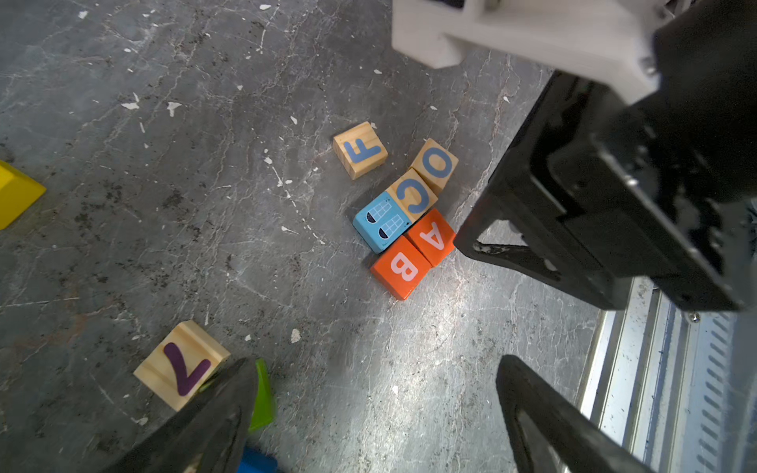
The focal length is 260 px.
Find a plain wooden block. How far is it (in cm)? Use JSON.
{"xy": [435, 163], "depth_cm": 20.1}
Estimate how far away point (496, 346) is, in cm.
19.1
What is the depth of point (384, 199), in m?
0.180
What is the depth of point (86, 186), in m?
0.160
